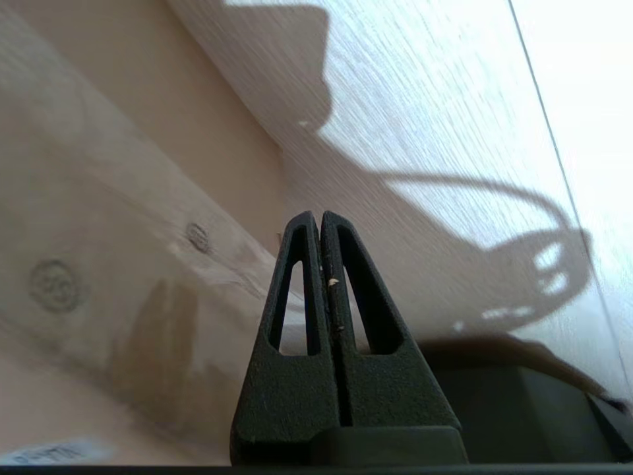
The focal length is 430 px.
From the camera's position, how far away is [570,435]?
0.376 m

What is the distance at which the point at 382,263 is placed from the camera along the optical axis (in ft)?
1.101

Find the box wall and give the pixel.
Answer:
(24,231)

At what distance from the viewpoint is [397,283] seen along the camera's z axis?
35.2 cm

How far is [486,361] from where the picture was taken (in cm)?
45.6

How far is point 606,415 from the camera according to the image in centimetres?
45.2
